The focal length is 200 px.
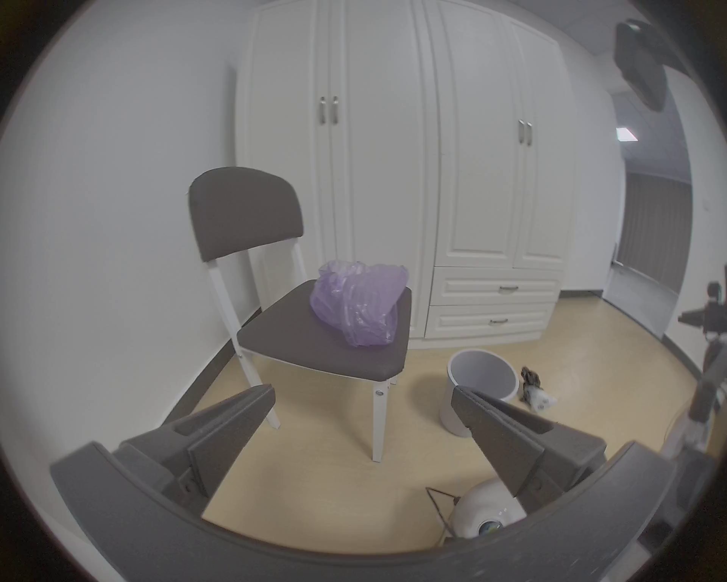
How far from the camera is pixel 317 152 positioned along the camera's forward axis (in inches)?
24.17

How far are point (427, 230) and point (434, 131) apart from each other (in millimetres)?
381

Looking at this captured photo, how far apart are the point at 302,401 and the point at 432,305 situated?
0.686m

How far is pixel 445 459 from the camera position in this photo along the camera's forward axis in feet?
1.542

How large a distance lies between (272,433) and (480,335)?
1037 millimetres

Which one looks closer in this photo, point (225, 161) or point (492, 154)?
point (492, 154)

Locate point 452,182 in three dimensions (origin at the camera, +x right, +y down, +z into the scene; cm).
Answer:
(33.9, -41.2, 64.1)

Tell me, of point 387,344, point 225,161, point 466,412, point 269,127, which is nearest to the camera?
point 466,412

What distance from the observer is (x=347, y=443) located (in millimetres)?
544

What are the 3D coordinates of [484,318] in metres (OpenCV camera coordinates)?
(0.608, 0.134, 0.879)

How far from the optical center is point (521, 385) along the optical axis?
67.3 cm

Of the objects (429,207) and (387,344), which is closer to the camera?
(387,344)

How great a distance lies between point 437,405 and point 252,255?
0.985 meters

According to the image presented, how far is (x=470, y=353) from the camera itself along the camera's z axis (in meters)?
0.611

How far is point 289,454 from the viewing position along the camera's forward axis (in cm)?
49.8

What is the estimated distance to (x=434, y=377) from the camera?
0.802 metres

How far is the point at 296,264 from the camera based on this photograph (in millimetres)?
678

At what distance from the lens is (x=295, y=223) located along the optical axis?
0.604 m

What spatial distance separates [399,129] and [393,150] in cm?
8.7

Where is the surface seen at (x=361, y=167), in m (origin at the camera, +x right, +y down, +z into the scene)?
(-0.004, -0.448, 0.637)

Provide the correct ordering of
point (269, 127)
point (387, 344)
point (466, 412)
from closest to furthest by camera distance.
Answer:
point (466, 412)
point (387, 344)
point (269, 127)

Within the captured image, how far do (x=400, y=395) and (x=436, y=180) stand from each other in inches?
33.16

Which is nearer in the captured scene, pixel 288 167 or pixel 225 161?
pixel 288 167
